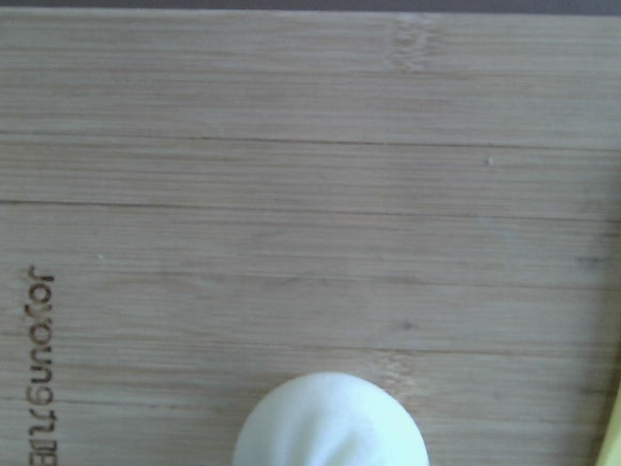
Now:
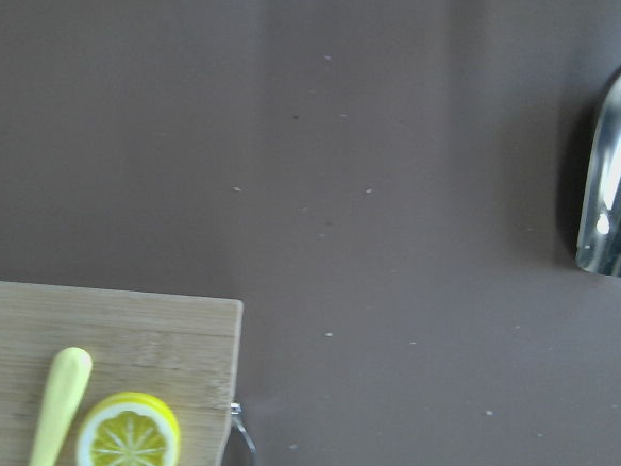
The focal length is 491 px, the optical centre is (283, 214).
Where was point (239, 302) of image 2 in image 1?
out of view
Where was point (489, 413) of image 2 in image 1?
out of view
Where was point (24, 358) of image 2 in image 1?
[597, 150]
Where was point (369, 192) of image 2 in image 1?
out of view
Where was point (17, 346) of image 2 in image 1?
[581, 129]
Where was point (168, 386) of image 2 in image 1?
out of view
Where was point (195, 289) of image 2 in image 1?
out of view
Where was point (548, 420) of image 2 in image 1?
out of view
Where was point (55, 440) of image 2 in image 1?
out of view
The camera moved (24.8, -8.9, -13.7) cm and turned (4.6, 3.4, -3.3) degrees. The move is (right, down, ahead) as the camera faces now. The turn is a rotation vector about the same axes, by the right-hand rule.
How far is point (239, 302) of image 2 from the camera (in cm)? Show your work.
Same point in image 1: out of view, so can't triangulate
Estimated depth ≈ 30.9 cm
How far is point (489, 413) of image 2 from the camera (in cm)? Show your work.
Same point in image 1: out of view, so can't triangulate
Estimated depth ≈ 32.3 cm
